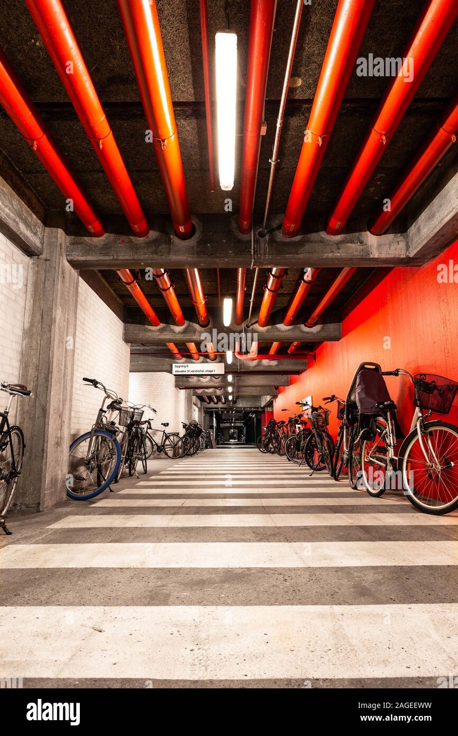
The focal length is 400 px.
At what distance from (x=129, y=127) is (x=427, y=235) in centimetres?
289

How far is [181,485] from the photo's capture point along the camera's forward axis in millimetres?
5430

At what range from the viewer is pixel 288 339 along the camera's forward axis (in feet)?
28.0

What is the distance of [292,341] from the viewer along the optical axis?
892cm

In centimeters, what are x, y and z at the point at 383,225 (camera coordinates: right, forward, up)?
(164, 425, 151)

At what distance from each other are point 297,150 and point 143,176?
1.51 meters

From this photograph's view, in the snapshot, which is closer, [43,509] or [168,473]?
[43,509]

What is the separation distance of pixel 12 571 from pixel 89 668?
1.11 metres

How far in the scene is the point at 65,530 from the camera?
9.53 feet

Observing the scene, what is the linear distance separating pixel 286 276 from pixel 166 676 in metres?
5.94

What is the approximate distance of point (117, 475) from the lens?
17.0 feet

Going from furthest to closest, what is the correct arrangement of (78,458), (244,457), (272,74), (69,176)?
(244,457), (78,458), (69,176), (272,74)

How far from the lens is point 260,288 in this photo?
714 centimetres

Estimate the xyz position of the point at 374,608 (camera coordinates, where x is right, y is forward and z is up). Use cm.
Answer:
(56, 155, -93)

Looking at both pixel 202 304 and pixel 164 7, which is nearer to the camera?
pixel 164 7

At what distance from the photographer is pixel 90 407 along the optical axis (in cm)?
566

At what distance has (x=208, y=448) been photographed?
23219 millimetres

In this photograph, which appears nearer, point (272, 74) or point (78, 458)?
point (272, 74)

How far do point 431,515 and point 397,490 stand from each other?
150cm

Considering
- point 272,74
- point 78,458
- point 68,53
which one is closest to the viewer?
point 68,53

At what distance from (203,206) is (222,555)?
3569 mm

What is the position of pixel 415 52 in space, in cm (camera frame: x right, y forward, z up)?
(107, 229, 181)

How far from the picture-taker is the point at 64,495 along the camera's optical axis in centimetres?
420
